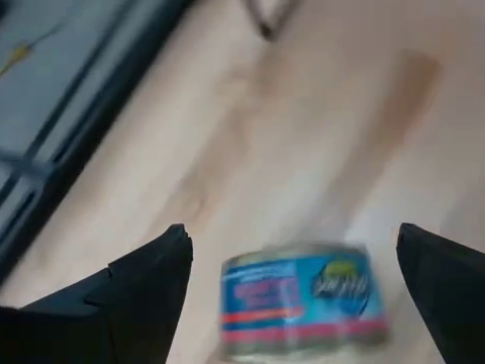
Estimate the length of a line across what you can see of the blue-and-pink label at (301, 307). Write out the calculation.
Physical size ≈ 3.2 cm
Edge pixels: (298, 258), (304, 336)
Apparent size = √((304 - 298)² + (336 - 258)²) = 78 px
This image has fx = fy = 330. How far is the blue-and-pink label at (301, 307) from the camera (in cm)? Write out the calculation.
Distance = focal length · physical size / apparent size = 330 · 3.2 / 78 = 13.5 cm
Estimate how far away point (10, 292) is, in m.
0.278
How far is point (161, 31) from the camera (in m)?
0.309
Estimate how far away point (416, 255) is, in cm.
9.4
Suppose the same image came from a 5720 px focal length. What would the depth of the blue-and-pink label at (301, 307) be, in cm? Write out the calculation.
Distance = focal length · physical size / apparent size = 5720 · 3.2 / 78 = 234.7 cm
